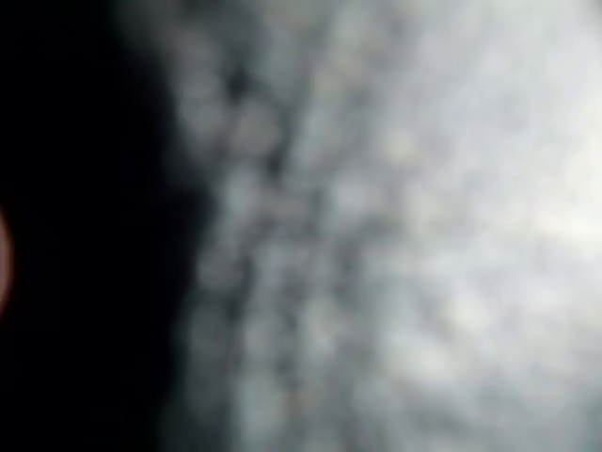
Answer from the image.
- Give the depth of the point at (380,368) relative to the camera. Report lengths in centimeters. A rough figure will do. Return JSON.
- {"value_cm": 6}
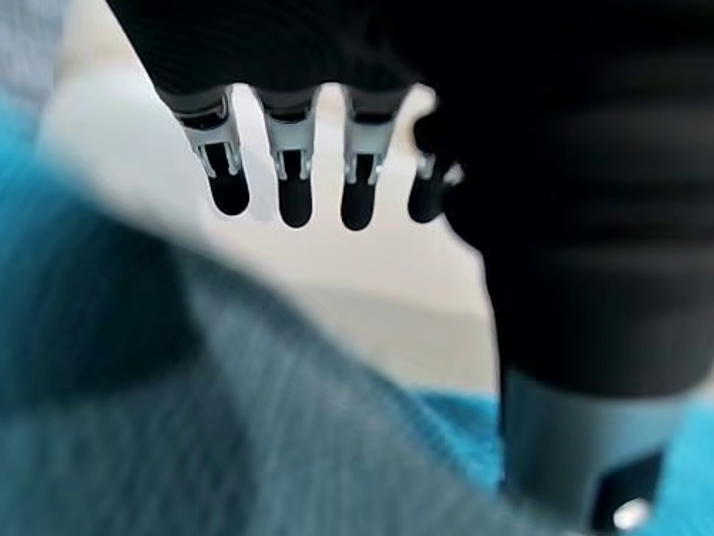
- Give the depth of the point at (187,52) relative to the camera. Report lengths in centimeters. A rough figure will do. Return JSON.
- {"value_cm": 9}
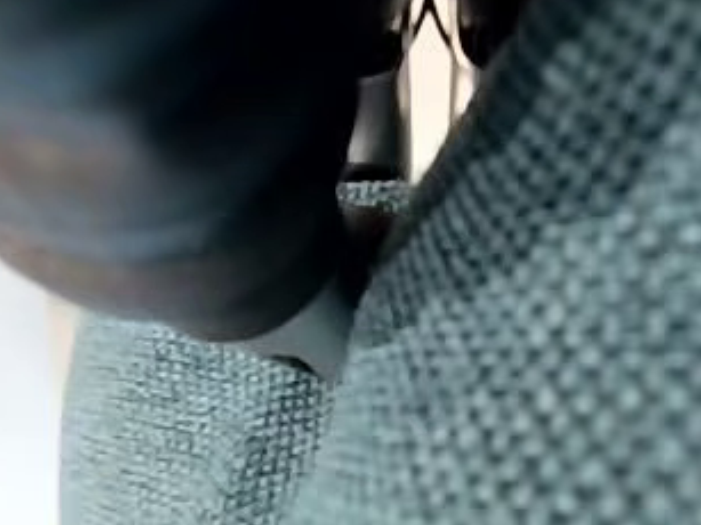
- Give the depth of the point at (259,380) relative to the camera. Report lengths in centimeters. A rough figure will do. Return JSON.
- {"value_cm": 10}
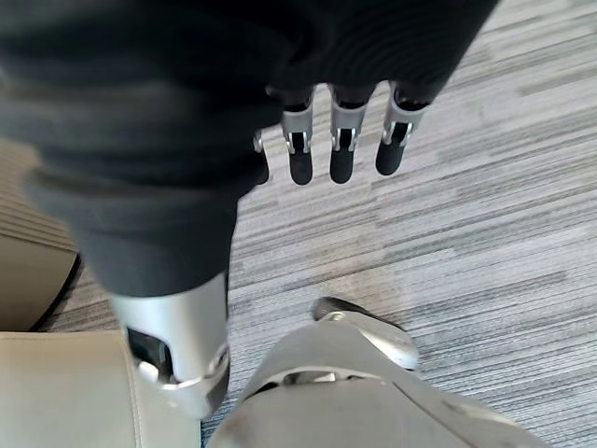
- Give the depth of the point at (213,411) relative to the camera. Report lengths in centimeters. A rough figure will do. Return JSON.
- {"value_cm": 10}
